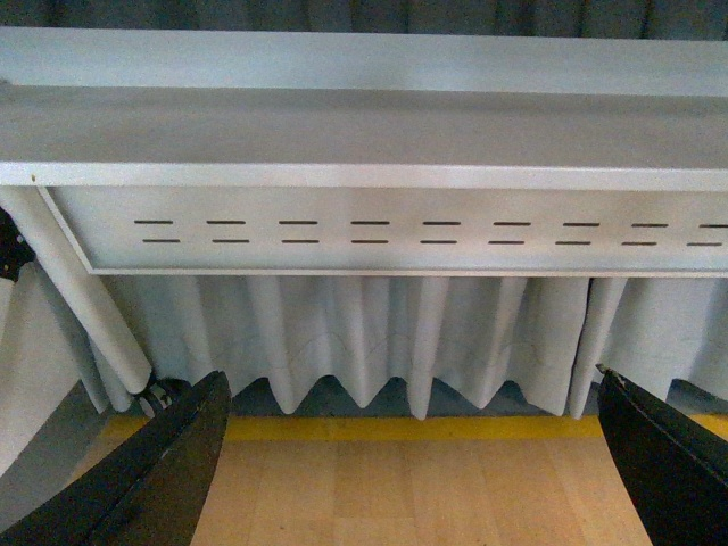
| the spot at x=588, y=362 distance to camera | 73.5 cm |
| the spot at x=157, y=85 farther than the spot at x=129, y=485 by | 44.6 cm |
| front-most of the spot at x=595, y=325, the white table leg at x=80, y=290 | The white table leg at x=80, y=290 |
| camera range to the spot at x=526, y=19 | 53.0 cm |
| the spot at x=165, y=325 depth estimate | 74.5 cm |
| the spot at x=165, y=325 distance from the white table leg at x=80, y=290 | 18.7 cm |
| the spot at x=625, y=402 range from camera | 8.8 cm |
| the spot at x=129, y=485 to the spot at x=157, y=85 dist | 54.9 cm |
